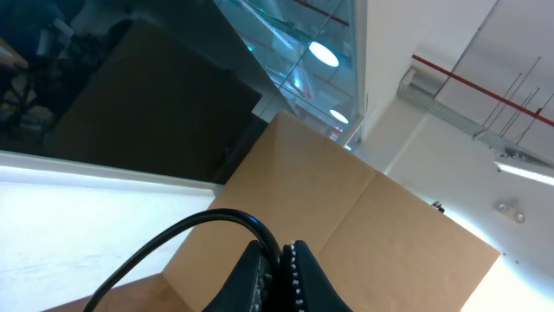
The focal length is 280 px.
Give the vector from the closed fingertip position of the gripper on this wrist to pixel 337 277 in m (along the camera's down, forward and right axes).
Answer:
(0.353, 0.798, 0.186)

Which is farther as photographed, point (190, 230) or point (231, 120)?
point (190, 230)

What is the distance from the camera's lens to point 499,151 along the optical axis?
10.311ft

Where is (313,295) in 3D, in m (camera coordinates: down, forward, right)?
(0.030, 0.060, 0.007)

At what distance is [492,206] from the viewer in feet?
10.574

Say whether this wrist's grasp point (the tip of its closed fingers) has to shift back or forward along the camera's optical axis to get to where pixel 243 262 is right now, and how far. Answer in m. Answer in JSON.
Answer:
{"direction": "back", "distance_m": 0.020}

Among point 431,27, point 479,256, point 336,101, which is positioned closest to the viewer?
point 479,256

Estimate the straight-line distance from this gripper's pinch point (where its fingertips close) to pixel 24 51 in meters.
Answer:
0.516

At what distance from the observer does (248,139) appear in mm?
1105

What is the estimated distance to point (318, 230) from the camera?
93.1 centimetres

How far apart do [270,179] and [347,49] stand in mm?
870

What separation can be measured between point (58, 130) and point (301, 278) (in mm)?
599

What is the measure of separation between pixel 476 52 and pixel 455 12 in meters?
0.597

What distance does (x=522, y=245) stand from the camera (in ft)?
10.193

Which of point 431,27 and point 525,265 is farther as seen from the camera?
point 525,265

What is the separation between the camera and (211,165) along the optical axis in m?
0.989

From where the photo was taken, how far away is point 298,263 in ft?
0.247

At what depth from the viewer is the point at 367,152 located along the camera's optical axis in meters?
3.658

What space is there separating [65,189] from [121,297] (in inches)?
19.25

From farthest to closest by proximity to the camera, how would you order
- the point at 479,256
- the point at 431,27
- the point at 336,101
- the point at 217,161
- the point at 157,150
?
1. the point at 431,27
2. the point at 336,101
3. the point at 217,161
4. the point at 479,256
5. the point at 157,150

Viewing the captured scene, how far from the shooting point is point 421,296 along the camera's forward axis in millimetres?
822

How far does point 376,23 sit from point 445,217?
3.190 ft

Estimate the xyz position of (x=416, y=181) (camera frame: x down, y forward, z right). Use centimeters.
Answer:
(31.1, 346.5, 170.3)

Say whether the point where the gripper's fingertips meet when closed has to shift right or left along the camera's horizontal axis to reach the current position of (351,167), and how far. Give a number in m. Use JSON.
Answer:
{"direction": "right", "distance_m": 0.239}

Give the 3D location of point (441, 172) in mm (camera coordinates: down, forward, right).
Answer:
(191, 3403, 1971)

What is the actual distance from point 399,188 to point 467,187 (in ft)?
10.077

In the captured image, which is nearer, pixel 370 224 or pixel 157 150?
pixel 157 150
